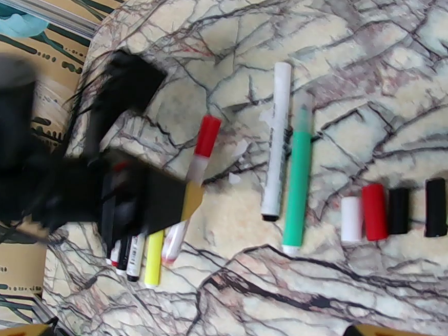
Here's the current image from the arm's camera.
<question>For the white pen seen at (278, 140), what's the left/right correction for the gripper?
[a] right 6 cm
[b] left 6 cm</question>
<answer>a</answer>
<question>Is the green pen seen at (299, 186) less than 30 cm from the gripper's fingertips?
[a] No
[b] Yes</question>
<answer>b</answer>
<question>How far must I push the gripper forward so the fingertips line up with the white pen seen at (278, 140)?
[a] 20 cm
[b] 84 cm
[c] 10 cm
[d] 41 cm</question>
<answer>a</answer>
